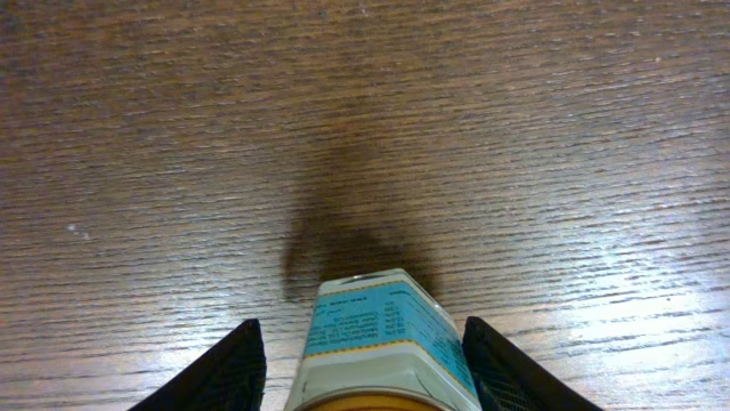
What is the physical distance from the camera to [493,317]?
10.9cm

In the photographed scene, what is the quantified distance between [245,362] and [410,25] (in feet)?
0.278

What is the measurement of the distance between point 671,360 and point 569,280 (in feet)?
0.147

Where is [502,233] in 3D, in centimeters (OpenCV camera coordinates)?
(3.7, 0.7, 10.0)

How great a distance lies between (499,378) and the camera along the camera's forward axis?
0.071m

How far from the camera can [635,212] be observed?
0.097 m

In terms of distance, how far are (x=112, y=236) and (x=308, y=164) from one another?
0.207ft

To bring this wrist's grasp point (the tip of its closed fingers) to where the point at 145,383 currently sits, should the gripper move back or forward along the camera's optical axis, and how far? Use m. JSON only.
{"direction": "forward", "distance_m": 0.028}

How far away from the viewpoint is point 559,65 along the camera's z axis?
8.6 cm

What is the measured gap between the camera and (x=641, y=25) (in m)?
0.083

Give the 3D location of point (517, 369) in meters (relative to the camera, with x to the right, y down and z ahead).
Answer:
(0.027, 0.029, 0.067)

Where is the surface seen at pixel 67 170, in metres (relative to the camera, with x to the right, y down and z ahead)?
(-0.081, -0.010, 0.100)

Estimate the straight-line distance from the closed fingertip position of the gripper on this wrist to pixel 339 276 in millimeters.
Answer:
19

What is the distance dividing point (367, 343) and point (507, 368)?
2.7 centimetres

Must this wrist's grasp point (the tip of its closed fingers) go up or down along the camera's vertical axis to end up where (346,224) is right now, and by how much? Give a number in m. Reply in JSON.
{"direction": "up", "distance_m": 0.029}

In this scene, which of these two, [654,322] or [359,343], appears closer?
[359,343]

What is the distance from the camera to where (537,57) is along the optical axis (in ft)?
0.282

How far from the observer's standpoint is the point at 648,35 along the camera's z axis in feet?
0.274

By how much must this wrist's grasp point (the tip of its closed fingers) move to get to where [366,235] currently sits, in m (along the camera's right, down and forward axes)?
(0.001, -0.026, 0.006)

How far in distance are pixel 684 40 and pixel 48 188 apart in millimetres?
166

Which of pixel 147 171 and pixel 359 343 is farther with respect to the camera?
pixel 147 171

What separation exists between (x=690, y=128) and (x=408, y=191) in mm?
70

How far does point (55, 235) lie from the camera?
10.8 cm

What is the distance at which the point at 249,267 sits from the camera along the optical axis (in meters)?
0.107
